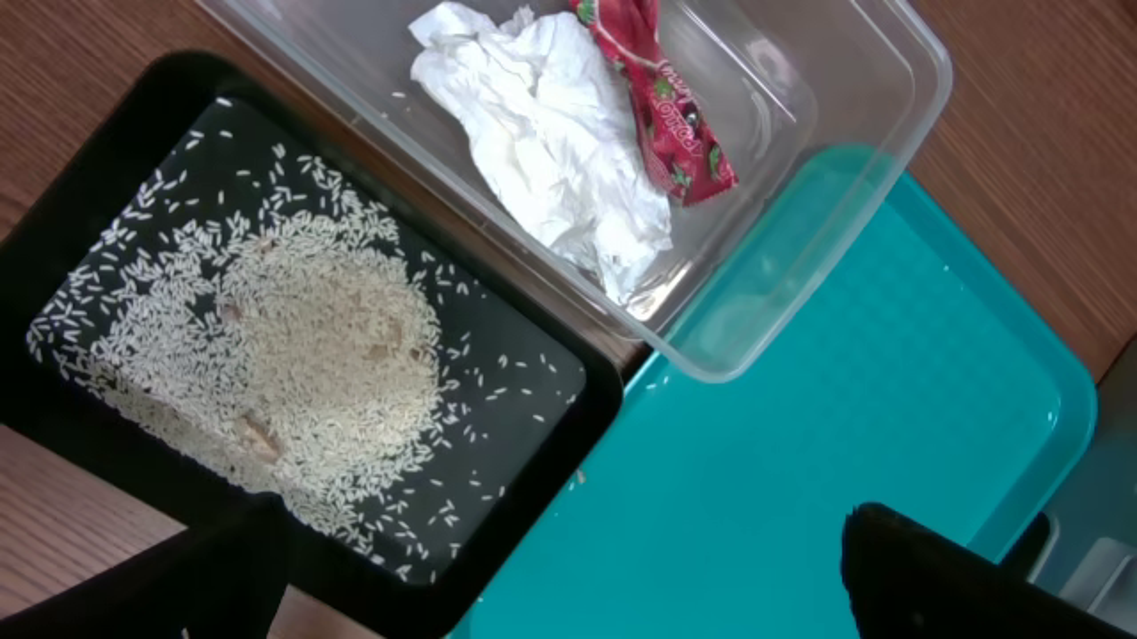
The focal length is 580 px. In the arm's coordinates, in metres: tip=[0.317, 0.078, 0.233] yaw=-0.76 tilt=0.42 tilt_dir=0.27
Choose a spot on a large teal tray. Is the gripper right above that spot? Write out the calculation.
Large teal tray: pixel (914, 402)
Going straight down, the gripper lands at: (475, 339)
Gap right in the picture ≈ 0.295 m
Gap up in the picture ≈ -0.048 m
Picture right, in the arm's axes = (cos(yaw), sin(yaw)) = (cos(-0.76), sin(-0.76)) = (0.725, -0.689)
Picture up, in the arm's axes = (-sin(yaw), cos(yaw)) = (0.689, 0.725)
Move = gap right × picture right + gap up × picture up = 0.295 × (0.725, -0.689) + (-0.048) × (0.689, 0.725) = (0.181, -0.238) m
New position = tip + move = (0.317, 0.078) + (0.181, -0.238) = (0.498, -0.160) m
Length of the move = √(0.181² + (-0.238)²) = 0.299 m
Lined up (within 0.02 m)? 0.299 ≥ 0.02, so no
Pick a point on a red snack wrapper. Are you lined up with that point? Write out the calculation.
Red snack wrapper: pixel (684, 160)
Going straight down, the gripper lands at: (475, 339)
Gap right in the picture ≈ 0.101 m
Gap up in the picture ≈ 0.096 m
Picture right, in the arm's axes = (cos(yaw), sin(yaw)) = (cos(-0.76), sin(-0.76)) = (0.725, -0.689)
Picture up, in the arm's axes = (-sin(yaw), cos(yaw)) = (0.689, 0.725)
Move = gap right × picture right + gap up × picture up = 0.101 × (0.725, -0.689) + 0.096 × (0.689, 0.725) = (0.139, 0.000) m
New position = tip + move = (0.317, 0.078) + (0.139, 0.000) = (0.456, 0.078) m
Length of the move = √(0.139² + 0.000²) = 0.139 m
Lined up (within 0.02 m)? 0.139 ≥ 0.02, so no
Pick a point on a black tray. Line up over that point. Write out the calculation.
Black tray: pixel (48, 409)
Going straight down, the gripper lands at: (475, 339)
Gap right in the picture ≈ -0.211 m
Gap up in the picture ≈ -0.031 m
Picture right, in the arm's axes = (cos(yaw), sin(yaw)) = (cos(-0.76), sin(-0.76)) = (0.725, -0.689)
Picture up, in the arm's axes = (-sin(yaw), cos(yaw)) = (0.689, 0.725)
Move = gap right × picture right + gap up × picture up = -0.211 × (0.725, -0.689) + (-0.031) × (0.689, 0.725) = (-0.174, 0.123) m
New position = tip + move = (0.317, 0.078) + (-0.174, 0.123) = (0.143, 0.201) m
Length of the move = √((-0.174)² + 0.123²) = 0.213 m
Lined up before moving (within 0.02 m)? 0.213 ≥ 0.02, so no
